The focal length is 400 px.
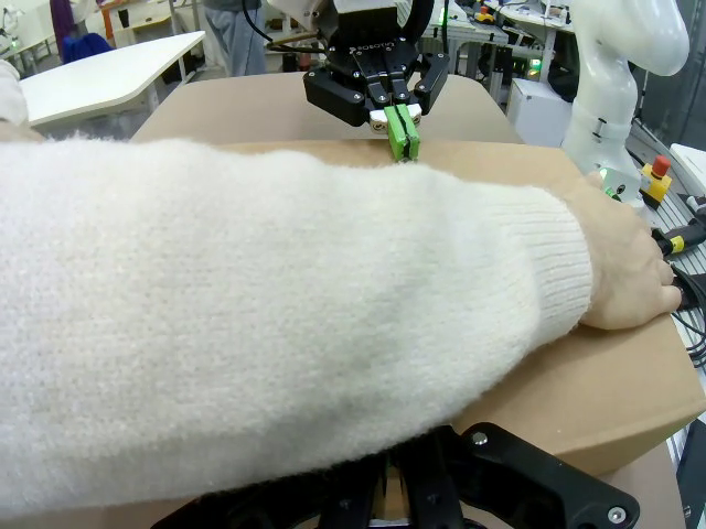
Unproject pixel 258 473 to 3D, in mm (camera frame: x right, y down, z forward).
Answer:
(-21, 47, 82)

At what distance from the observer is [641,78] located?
2563 mm

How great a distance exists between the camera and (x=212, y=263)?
7.4cm

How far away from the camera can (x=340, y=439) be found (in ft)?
0.29

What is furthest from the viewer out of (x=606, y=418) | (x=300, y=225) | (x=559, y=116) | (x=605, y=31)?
(x=559, y=116)

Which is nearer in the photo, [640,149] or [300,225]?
[300,225]

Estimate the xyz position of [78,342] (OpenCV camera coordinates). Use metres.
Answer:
(-0.049, 0.013, 0.059)

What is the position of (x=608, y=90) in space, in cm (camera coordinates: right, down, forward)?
(40.7, -28.2, 49.6)

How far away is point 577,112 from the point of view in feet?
1.86

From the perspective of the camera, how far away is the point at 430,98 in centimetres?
28.5

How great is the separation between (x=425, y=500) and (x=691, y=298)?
677 mm

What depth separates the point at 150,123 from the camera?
22.67 inches

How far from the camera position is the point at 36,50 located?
3.31 m

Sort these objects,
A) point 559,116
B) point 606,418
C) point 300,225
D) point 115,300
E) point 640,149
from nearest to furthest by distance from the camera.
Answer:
point 115,300, point 300,225, point 606,418, point 559,116, point 640,149

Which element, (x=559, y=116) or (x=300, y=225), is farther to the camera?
(x=559, y=116)

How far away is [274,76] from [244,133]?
0.802 feet

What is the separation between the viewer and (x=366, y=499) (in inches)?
3.04

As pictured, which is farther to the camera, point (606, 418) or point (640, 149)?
point (640, 149)

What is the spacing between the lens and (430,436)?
9.8cm

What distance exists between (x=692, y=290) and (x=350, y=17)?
644 millimetres

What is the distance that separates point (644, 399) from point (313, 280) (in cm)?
18.0

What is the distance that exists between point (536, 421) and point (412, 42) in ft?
1.00
